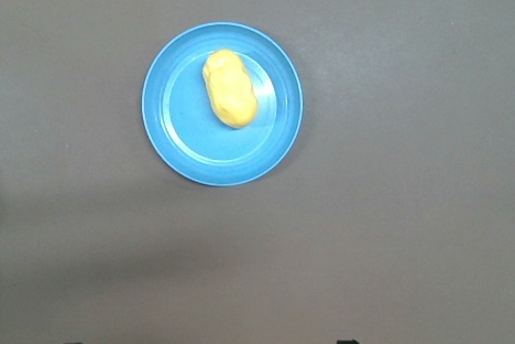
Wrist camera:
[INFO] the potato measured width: 5.3 cm
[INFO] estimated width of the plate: 19.8 cm
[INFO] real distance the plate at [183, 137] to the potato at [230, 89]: 9.2 cm
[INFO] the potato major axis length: 9.4 cm
